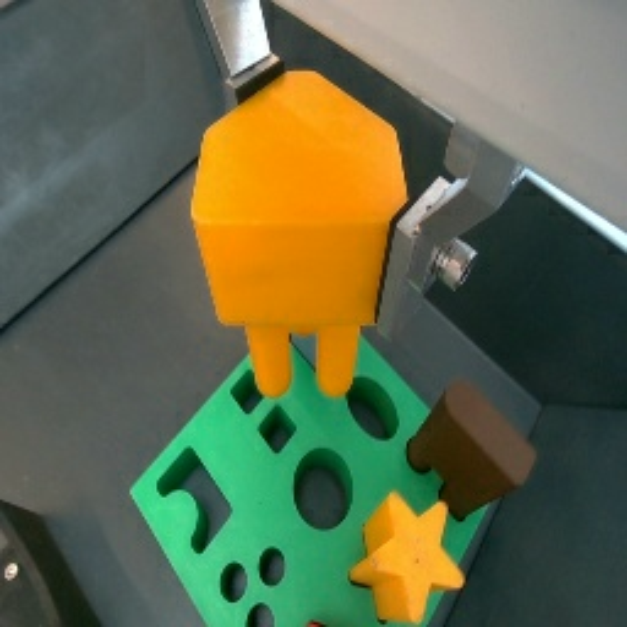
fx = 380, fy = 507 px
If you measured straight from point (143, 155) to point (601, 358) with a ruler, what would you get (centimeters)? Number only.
55.1
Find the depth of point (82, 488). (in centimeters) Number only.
37.5
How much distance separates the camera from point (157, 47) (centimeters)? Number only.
51.1
